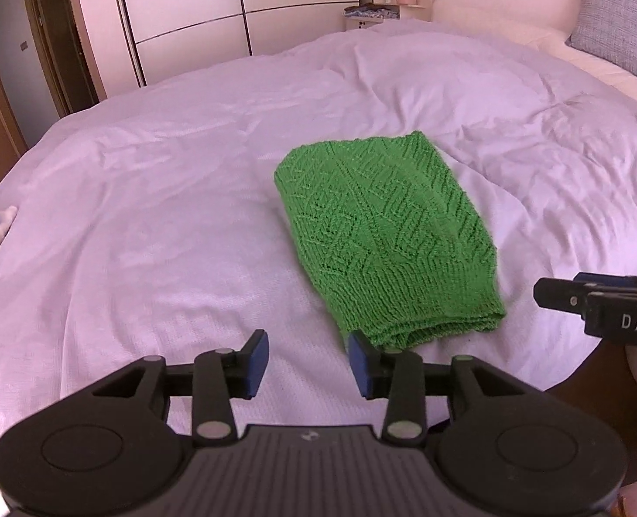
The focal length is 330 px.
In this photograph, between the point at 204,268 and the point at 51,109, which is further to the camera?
the point at 51,109

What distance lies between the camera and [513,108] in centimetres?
59.1

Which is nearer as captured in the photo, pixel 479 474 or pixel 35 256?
pixel 479 474

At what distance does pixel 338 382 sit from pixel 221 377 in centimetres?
18.3

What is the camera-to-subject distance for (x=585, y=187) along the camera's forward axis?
38.9 centimetres

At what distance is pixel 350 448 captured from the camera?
0.056 meters

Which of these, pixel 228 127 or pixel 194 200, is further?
pixel 228 127

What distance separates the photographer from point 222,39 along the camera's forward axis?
5.662 feet

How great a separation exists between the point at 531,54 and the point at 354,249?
1.070 metres

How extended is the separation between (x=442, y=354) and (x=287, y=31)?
2.259 meters

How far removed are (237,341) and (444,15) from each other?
1.735 m

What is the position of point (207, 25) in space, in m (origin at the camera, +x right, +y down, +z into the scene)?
(-0.706, -1.509, 1.631)

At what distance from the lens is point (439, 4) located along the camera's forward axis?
4.087 feet

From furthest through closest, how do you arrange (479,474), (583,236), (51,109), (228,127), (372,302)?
1. (51,109)
2. (228,127)
3. (583,236)
4. (372,302)
5. (479,474)

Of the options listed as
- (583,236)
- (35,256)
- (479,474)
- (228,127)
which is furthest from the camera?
(228,127)

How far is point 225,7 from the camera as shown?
1575 mm

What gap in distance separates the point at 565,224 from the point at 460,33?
1.028 meters

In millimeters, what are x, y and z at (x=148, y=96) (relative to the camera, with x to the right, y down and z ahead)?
(-599, -575, 943)

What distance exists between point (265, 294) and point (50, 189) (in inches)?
23.38

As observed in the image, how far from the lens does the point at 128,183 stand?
0.520m

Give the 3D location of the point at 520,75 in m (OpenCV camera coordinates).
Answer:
(0.553, -0.498, 0.659)

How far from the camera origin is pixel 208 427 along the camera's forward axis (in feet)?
0.196

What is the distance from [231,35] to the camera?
5.669 ft
